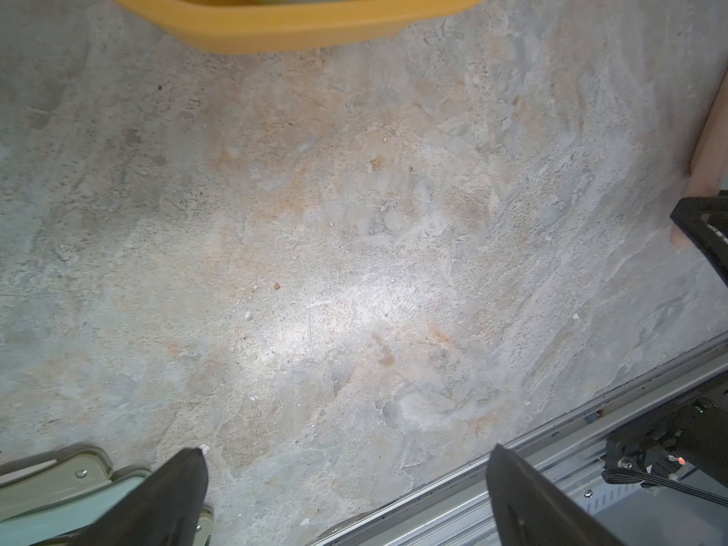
Current distance from fingertips to the yellow storage box at (219, 25)?
[1] 0.123 m [2] 0.298 m [3] 0.191 m
1
